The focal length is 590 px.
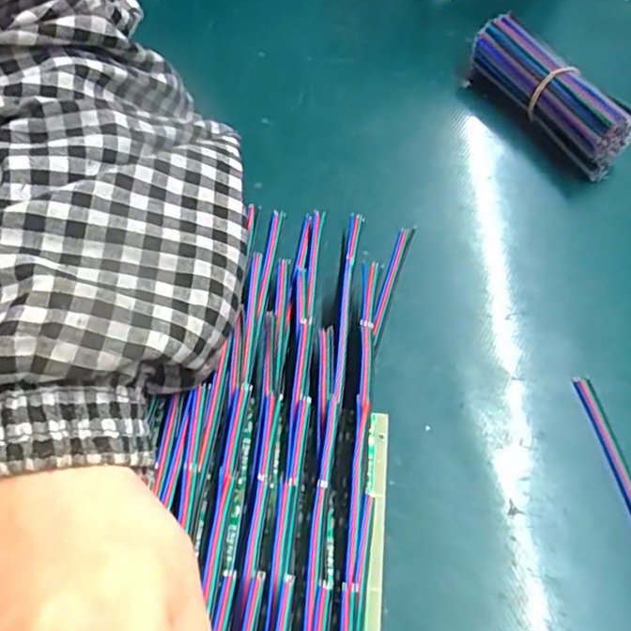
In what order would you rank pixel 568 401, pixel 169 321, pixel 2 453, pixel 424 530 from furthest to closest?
pixel 568 401 → pixel 424 530 → pixel 169 321 → pixel 2 453

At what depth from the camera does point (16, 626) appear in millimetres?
130

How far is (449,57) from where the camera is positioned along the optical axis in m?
0.356

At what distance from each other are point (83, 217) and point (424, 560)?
171 mm

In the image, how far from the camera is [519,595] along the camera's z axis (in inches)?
8.37

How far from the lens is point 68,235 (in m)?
0.197

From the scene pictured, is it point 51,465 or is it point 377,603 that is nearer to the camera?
point 51,465

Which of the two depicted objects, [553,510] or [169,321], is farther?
[553,510]

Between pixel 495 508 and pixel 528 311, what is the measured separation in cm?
9.0

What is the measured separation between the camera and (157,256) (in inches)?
8.10

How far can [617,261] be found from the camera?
11.33 inches

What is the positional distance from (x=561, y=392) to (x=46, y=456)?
19.7cm

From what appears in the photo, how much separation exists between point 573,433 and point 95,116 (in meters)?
0.226

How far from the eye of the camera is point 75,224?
0.197 metres

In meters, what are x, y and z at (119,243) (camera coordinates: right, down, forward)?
(-0.067, -0.025, 0.201)

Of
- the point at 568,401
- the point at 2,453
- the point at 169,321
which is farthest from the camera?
the point at 568,401

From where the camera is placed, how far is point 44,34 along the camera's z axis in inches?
8.89

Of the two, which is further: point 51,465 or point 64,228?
point 64,228

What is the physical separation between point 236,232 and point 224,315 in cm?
3.5

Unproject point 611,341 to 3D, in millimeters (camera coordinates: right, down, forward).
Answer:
(130, 11, 266)

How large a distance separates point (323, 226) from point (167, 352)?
12.3 centimetres

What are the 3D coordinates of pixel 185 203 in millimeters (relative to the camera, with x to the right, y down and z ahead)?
(-49, -43, 222)

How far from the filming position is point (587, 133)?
0.293 m
